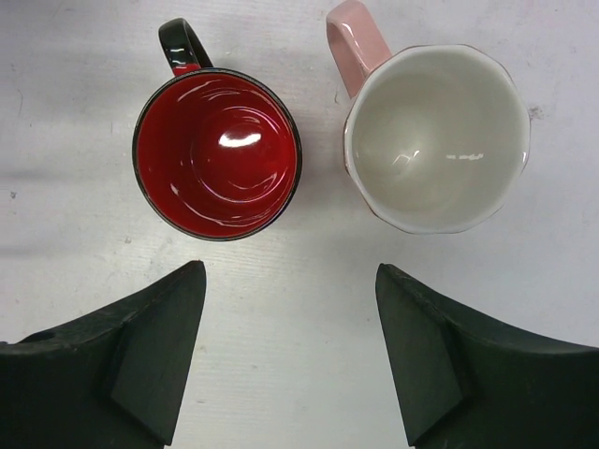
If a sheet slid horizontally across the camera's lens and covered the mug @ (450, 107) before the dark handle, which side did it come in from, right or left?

right

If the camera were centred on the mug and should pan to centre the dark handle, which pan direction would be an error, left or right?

right

